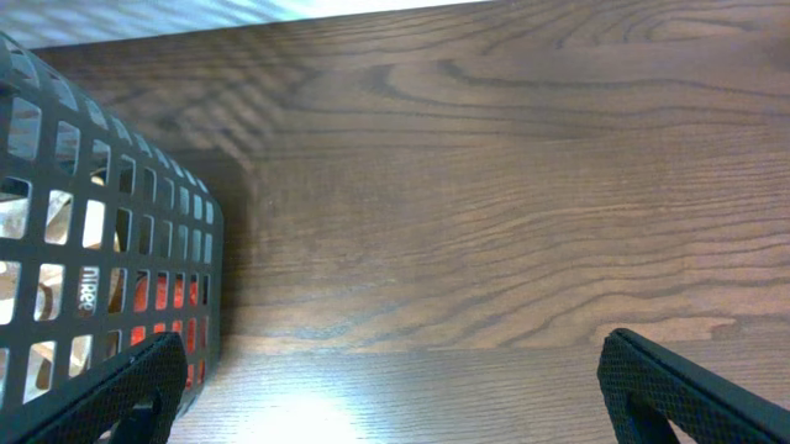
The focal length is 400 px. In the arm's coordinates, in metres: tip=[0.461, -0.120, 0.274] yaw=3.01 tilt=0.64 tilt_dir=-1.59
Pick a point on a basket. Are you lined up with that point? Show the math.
Basket: pixel (111, 216)
Going straight down, the gripper lands at: (419, 320)
Error right in the image ~ -0.170 m
Error up in the image ~ 0.062 m
Image right, in the arm's axes = (cos(yaw), sin(yaw)) = (cos(3.01), sin(3.01)) = (-0.991, 0.131)
Image up, in the arm's axes = (-sin(yaw), cos(yaw)) = (-0.131, -0.991)
Move = error right * image right + error up * image up = -0.170 * (-0.991, 0.131) + 0.062 * (-0.131, -0.991) = (0.160, -0.084) m
Target = tip + move = (0.461, -0.120) + (0.160, -0.084) = (0.621, -0.204) m
Length of the move = sqrt(0.160**2 + (-0.084)**2) = 0.181 m
Lined up (within 0.02 m)? 0.181 >= 0.02, so no
